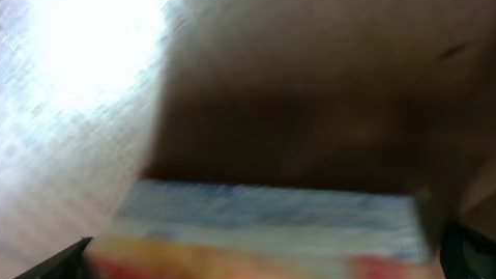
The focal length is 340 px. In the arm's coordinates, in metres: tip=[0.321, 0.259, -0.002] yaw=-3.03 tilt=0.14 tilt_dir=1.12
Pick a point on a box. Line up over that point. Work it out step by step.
Box: pixel (266, 247)
Spot straight below the gripper: (262, 260)
Offset right in the picture ≈ 0.002 m
Offset up in the picture ≈ 0.016 m
Picture right, in the arm's axes = (cos(yaw), sin(yaw)) = (cos(-3.03), sin(-3.03)) = (-0.994, -0.111)
Picture up, in the arm's axes = (-sin(yaw), cos(yaw)) = (0.111, -0.994)
Move = offset right × picture right + offset up × picture up = 0.002 × (-0.994, -0.111) + 0.016 × (0.111, -0.994) = (0.000, -0.016) m
New position = tip + move = (0.321, 0.259) + (0.000, -0.016) = (0.321, 0.243) m
Distance to move = √(0.000² + (-0.016)²) = 0.016 m
Lined up before moving (within 0.02 m)? 0.016 < 0.02, so yes
